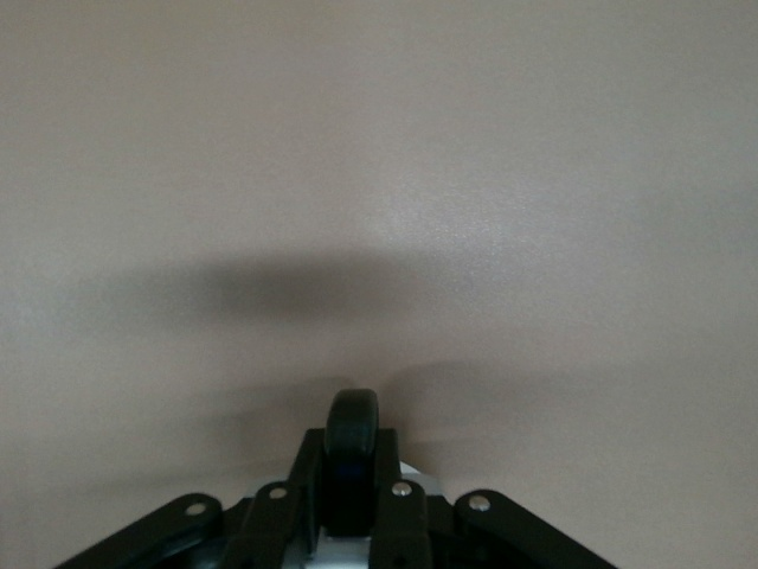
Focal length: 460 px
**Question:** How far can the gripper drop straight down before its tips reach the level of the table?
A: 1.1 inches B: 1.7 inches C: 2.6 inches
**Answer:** B

